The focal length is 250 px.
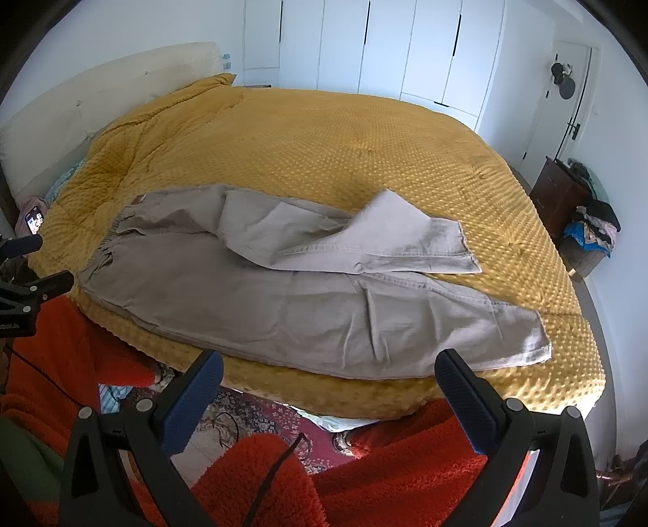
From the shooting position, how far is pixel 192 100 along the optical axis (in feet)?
3.402

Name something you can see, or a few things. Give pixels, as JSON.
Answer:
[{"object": "khaki pants", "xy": [308, 300]}]

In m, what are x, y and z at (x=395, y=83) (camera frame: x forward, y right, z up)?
(1.916, 0.709, 1.968)

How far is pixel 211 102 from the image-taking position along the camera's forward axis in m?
1.110

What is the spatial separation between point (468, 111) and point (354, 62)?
4.609 ft

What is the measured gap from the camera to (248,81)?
1879mm

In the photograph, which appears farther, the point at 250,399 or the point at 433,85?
the point at 433,85

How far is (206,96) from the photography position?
1110mm

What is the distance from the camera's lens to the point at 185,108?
3.216 feet

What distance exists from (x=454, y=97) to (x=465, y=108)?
0.690 ft

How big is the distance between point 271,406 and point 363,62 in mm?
2798

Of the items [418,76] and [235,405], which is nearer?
[235,405]

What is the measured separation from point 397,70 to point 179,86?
6.617 feet

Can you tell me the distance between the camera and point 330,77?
191.1 cm

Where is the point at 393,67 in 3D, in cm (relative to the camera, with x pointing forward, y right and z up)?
(178.0, 67.1, 208.7)

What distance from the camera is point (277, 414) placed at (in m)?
0.760

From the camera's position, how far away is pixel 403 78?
186.5 cm
